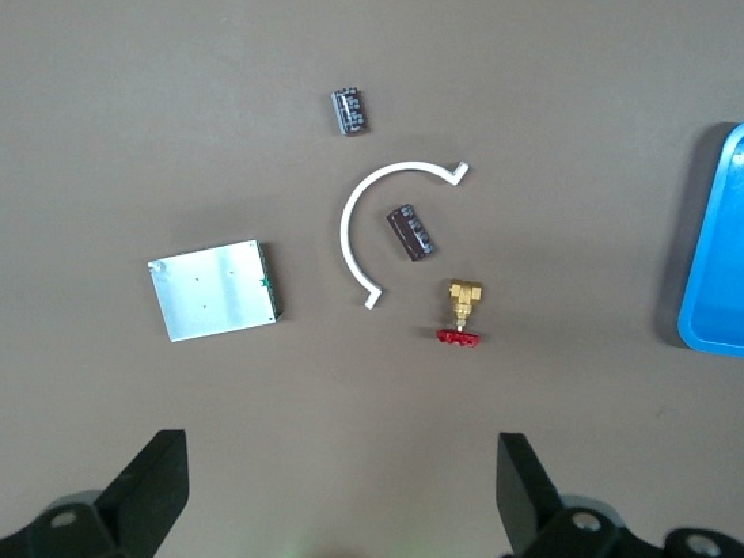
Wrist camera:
Query: For the shortest reach from an image edge to the blue tray at (743,307), should the arm enter from the right or left edge?
Result: right
Query: Laying a cloth over one half of the frame, right or left, which half leaves the blue tray at (743,307) covered?
Result: right
